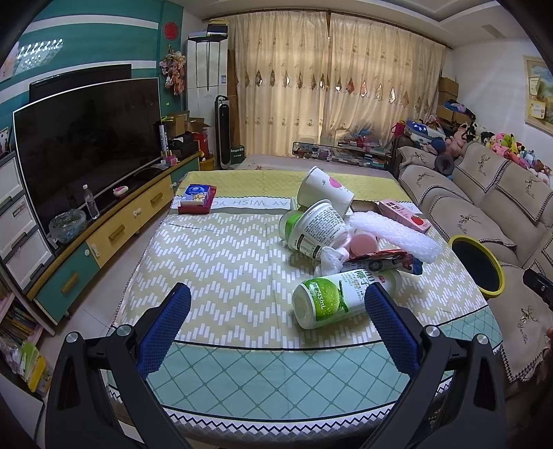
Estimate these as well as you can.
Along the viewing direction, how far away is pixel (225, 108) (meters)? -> 2.17 m
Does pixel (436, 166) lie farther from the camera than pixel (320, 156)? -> no
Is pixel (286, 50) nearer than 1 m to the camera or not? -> no
